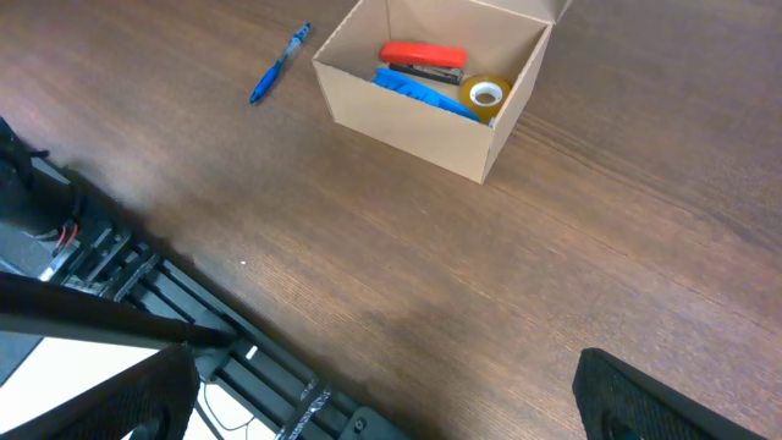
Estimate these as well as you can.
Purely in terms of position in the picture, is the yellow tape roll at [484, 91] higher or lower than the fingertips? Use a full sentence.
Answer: In the picture, the yellow tape roll at [484, 91] appears higher than the fingertips.
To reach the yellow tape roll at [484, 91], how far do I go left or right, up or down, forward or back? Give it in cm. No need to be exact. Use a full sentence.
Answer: The fingertips need to go 11 centimetres to the right, 2 centimetres up and 41 centimetres forward.
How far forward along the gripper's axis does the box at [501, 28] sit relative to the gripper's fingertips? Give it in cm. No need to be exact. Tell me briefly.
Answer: Around 38 centimetres forward.
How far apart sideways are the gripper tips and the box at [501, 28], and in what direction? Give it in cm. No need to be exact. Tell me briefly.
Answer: For the box at [501, 28]: 11 centimetres to the right.
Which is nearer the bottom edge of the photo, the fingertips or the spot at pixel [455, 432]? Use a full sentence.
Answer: The spot at pixel [455, 432] is closer to the bottom edge than the fingertips.
